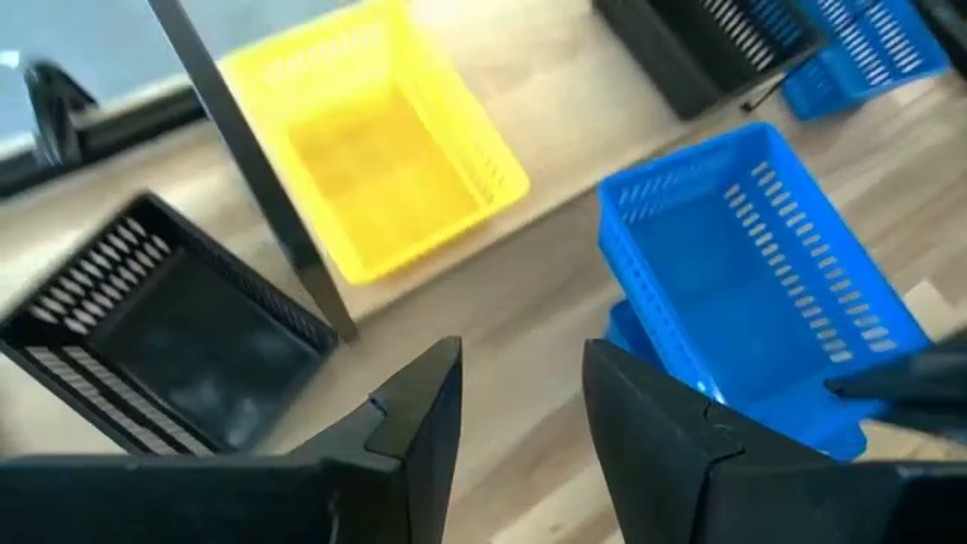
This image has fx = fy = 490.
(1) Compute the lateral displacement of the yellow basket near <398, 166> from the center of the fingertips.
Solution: My estimate is 7.2 centimeters to the left.
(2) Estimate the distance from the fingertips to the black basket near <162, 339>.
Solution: The fingertips are 31.4 centimeters from the black basket near <162, 339>.
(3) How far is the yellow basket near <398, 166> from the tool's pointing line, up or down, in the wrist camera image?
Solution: Jog 1.2 centimeters up.
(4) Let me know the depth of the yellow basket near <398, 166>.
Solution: The camera is 33.4 centimeters from the yellow basket near <398, 166>.
